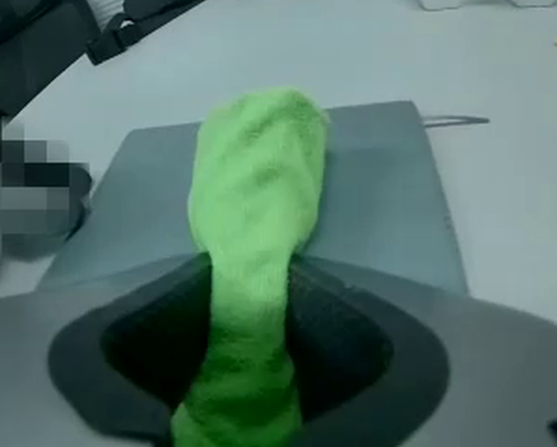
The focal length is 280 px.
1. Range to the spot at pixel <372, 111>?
about 15.8cm
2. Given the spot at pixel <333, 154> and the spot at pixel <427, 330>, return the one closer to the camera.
the spot at pixel <427, 330>
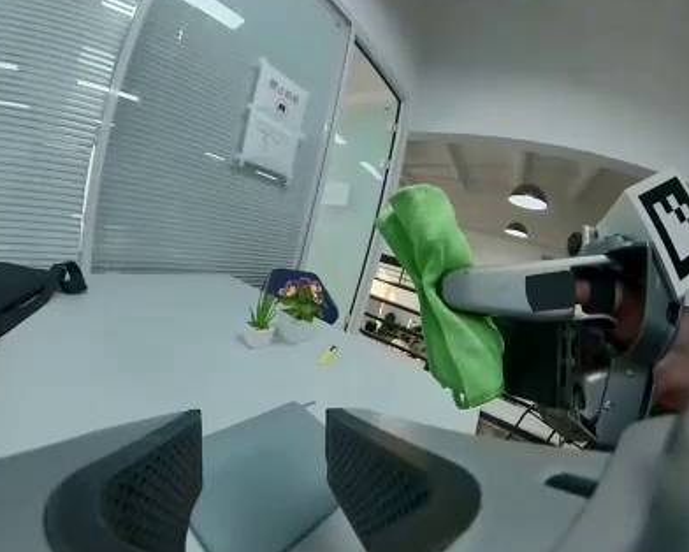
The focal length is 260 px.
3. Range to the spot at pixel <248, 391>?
about 37.0cm
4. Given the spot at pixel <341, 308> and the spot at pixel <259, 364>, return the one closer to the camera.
the spot at pixel <259, 364>
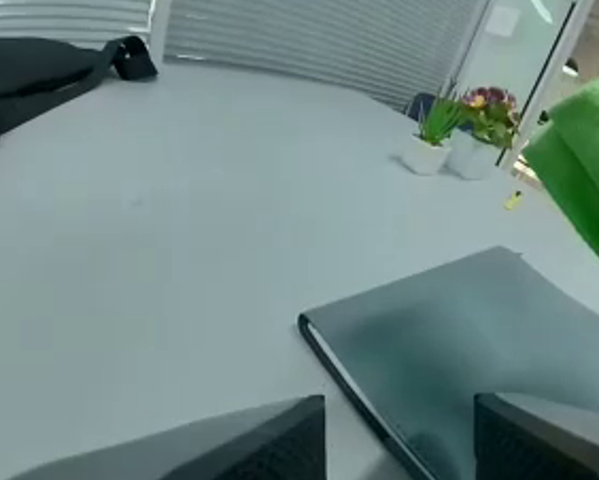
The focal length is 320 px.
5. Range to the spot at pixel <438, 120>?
about 38.6cm
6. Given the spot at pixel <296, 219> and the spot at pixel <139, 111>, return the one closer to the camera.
the spot at pixel <296, 219>
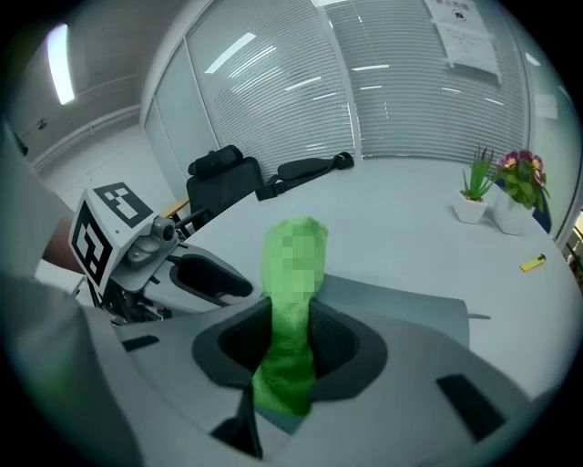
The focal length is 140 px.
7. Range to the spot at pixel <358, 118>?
about 53.2cm
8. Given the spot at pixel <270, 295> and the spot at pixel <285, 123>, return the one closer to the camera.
the spot at pixel <270, 295>
